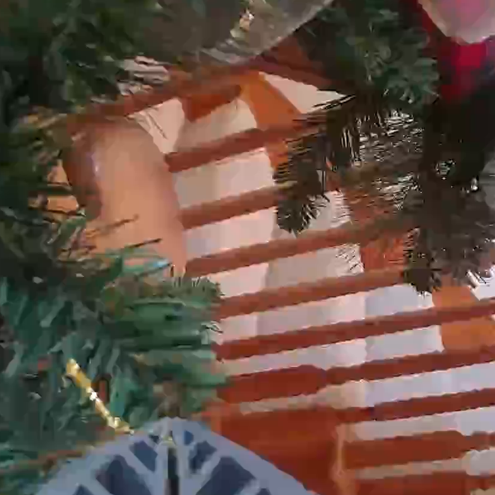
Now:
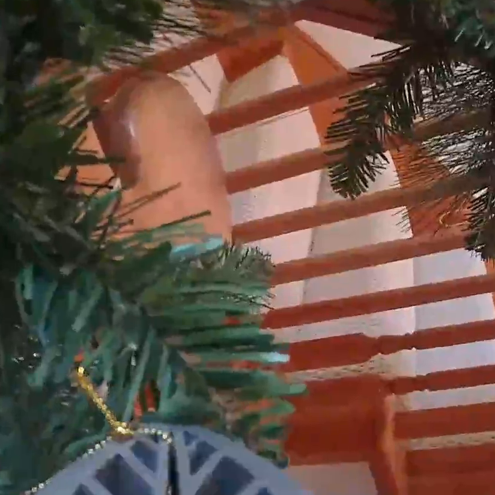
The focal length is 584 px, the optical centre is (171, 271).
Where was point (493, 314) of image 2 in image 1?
[440, 346]
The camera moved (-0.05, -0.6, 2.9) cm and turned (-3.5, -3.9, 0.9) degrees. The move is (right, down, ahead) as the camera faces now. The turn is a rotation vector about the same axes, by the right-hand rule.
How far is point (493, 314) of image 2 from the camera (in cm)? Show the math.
In image 1: (440, 346)
Lens distortion: too large to triangulate
Estimated depth: about 78.8 cm
